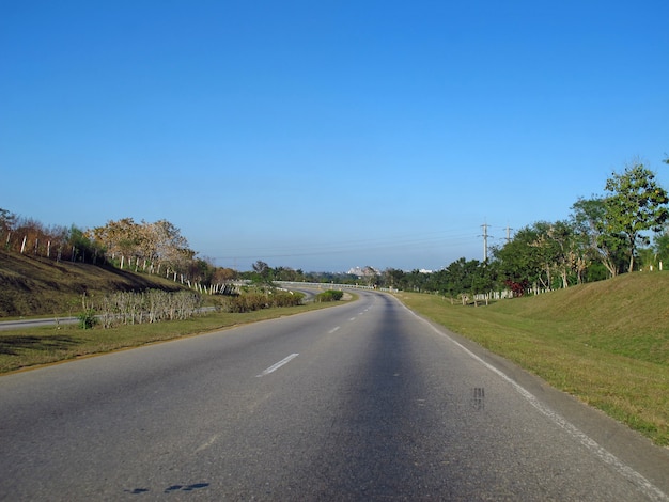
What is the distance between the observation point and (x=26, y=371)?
34.6ft

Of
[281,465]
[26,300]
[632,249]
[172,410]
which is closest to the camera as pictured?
[281,465]

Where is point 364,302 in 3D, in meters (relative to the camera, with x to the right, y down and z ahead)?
(3.50, 5.96, 64.69)

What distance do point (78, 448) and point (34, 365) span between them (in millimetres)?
6577

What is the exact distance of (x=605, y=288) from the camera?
4066 centimetres

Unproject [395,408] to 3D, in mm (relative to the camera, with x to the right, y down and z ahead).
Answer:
(858, 2202, 7859)

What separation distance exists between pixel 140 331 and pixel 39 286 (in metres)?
20.0

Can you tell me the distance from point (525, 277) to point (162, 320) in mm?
60766

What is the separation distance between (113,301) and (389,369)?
1627cm

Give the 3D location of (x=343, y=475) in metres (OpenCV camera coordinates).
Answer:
(0.08, 1.99, 4.98)

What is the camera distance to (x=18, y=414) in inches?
274

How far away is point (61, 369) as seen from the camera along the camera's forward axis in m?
10.8

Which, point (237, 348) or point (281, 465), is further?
point (237, 348)

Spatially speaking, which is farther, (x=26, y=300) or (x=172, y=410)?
(x=26, y=300)

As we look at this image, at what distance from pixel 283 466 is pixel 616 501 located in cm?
281

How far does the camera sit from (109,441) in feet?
19.2

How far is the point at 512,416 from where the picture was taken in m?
7.59

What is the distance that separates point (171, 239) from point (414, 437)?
6883cm

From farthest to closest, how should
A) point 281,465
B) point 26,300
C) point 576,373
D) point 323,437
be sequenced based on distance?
point 26,300 > point 576,373 > point 323,437 > point 281,465

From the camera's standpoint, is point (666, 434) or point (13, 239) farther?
point (13, 239)

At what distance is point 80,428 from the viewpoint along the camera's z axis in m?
6.35

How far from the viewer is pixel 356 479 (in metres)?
4.92

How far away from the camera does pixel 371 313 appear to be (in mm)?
39719
